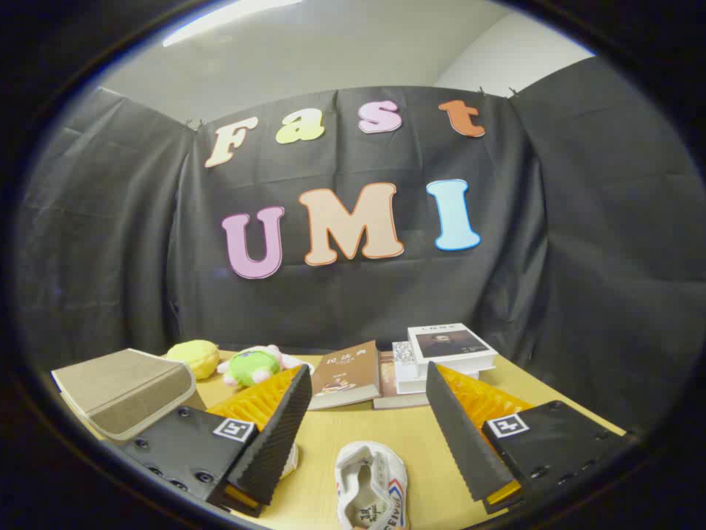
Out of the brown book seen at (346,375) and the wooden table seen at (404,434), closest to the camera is the wooden table.
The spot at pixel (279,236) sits 932 mm from the camera.
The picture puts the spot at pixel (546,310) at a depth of 729 mm.
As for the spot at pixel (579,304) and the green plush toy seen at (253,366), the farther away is the spot at pixel (579,304).
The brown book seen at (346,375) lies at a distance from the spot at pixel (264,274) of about 622 mm.
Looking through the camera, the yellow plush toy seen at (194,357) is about 523 mm away.
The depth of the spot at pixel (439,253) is 840 mm.
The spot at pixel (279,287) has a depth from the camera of 930 mm.
